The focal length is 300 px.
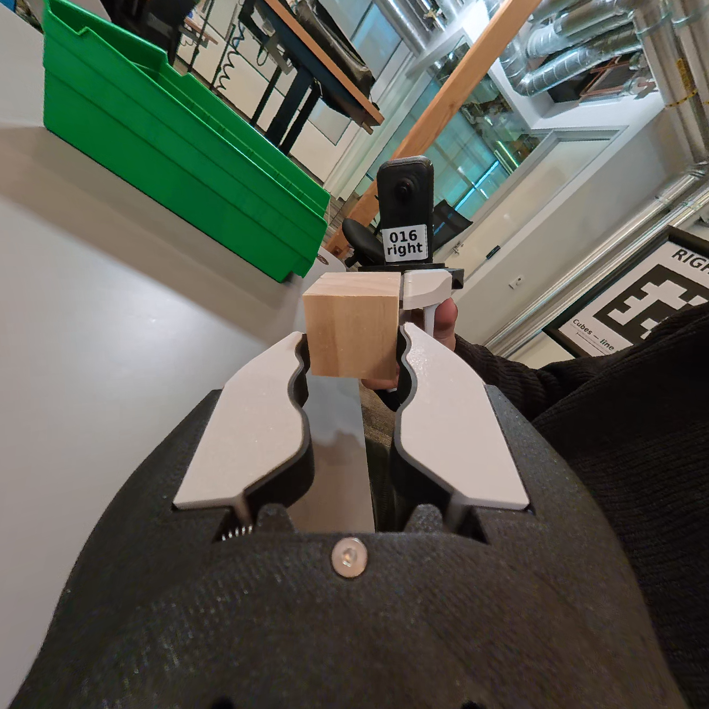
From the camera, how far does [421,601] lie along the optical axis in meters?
0.045

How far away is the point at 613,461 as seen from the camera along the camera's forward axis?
249mm

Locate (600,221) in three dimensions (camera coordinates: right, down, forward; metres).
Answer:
(2.192, -1.182, 2.649)

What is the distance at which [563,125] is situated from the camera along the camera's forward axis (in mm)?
3033

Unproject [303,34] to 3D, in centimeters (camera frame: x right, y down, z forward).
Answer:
(-20.4, -127.3, 118.4)

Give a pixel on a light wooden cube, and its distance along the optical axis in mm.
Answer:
(351, 337), 125 mm

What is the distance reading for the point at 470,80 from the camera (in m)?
2.222

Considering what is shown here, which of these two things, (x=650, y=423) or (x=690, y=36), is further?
(x=690, y=36)

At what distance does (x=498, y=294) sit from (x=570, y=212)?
2.868ft

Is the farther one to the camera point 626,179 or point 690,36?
point 626,179

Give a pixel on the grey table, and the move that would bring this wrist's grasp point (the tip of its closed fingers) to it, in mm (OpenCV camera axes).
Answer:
(76, 345), offset (-159, 5, 28)

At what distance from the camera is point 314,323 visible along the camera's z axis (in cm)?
12.4

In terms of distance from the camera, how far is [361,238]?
2014 mm

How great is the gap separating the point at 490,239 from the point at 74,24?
12.158 feet

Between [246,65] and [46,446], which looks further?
[246,65]

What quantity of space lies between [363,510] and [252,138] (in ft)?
1.710

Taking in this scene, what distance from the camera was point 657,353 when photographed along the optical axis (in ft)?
0.872

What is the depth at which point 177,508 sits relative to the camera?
6.1 centimetres

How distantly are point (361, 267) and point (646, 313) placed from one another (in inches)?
28.18
